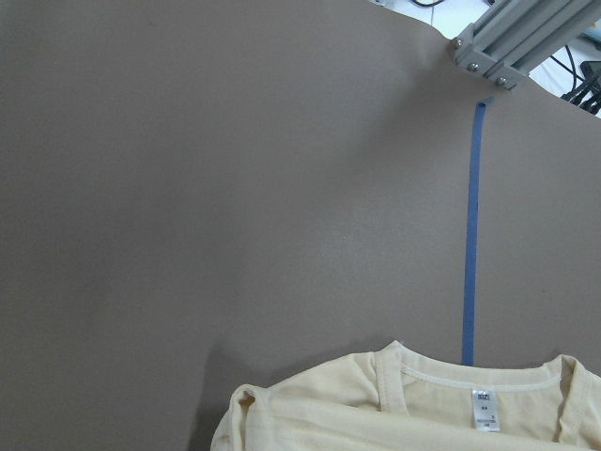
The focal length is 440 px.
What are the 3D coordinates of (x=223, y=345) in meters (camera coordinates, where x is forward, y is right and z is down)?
(0.257, -0.046, 0.069)

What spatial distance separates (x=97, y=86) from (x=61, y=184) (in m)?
0.070

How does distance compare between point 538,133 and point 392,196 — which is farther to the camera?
point 538,133

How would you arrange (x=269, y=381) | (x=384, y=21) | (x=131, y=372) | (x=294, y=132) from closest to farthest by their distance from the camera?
1. (x=131, y=372)
2. (x=269, y=381)
3. (x=294, y=132)
4. (x=384, y=21)

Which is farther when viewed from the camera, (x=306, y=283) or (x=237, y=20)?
(x=237, y=20)

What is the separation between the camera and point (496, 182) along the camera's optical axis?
0.378m

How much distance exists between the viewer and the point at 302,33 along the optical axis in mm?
351

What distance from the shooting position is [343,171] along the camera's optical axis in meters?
0.325

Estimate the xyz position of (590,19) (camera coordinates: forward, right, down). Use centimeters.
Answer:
(33.4, 22.3, -16.1)

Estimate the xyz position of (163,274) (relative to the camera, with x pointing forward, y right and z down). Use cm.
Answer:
(25.7, -8.1, 2.8)

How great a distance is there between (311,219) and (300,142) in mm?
59

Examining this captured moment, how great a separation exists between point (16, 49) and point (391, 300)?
0.290 m

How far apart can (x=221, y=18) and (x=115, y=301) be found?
22.0cm

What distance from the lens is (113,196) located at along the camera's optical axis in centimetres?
26.1

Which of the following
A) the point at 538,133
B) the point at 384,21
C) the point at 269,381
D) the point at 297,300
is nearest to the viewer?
the point at 269,381

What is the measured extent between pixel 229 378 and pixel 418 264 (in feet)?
0.518

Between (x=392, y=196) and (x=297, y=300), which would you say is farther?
(x=392, y=196)

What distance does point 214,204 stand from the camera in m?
0.282

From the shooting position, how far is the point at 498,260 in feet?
1.154

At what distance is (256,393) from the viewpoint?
24.2 cm

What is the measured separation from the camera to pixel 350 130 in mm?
339

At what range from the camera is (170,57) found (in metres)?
0.303
